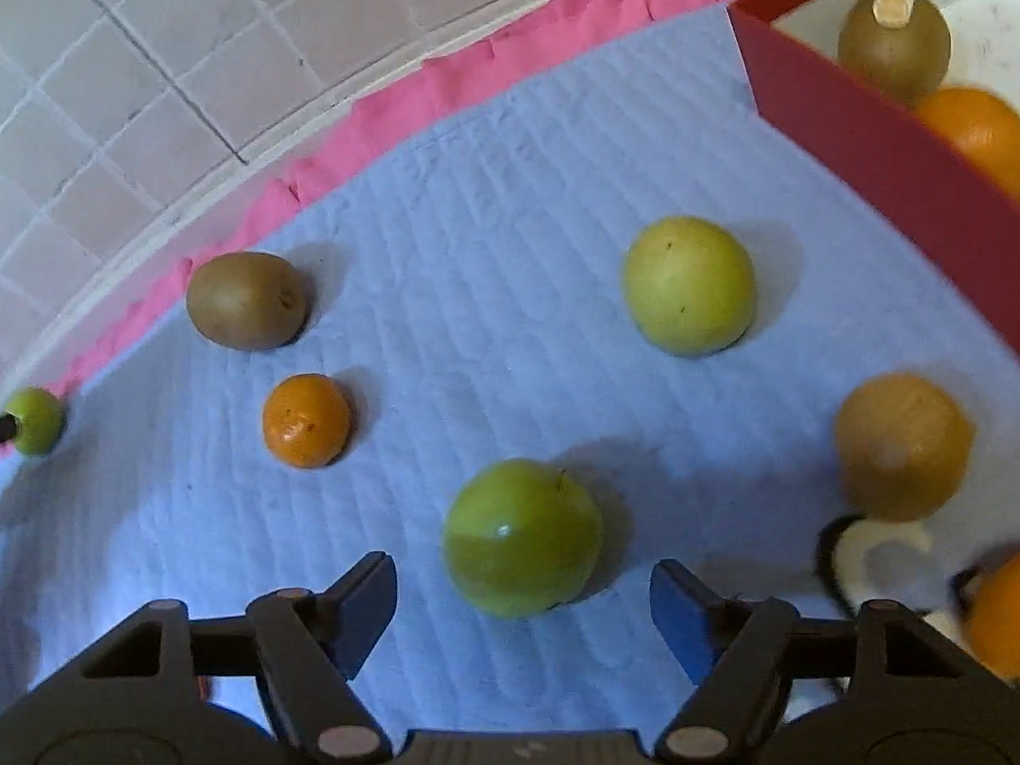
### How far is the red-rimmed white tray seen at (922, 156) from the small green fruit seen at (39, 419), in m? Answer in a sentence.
Between the red-rimmed white tray seen at (922, 156) and the small green fruit seen at (39, 419), the distance is 0.508m.

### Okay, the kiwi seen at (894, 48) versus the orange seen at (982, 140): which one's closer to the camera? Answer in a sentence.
Checking the kiwi seen at (894, 48) against the orange seen at (982, 140), the one with less depth is the orange.

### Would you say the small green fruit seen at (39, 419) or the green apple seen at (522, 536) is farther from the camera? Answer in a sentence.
Given the small green fruit seen at (39, 419) and the green apple seen at (522, 536), the farther one from the lens is the small green fruit.

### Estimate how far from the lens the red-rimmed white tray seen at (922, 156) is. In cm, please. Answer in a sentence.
The red-rimmed white tray seen at (922, 156) is at a depth of 14.8cm.

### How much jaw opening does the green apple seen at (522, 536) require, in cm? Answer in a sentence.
The real-world width of the green apple seen at (522, 536) is close to 4.6cm.

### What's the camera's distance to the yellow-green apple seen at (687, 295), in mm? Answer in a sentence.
The yellow-green apple seen at (687, 295) is at a depth of 179mm.

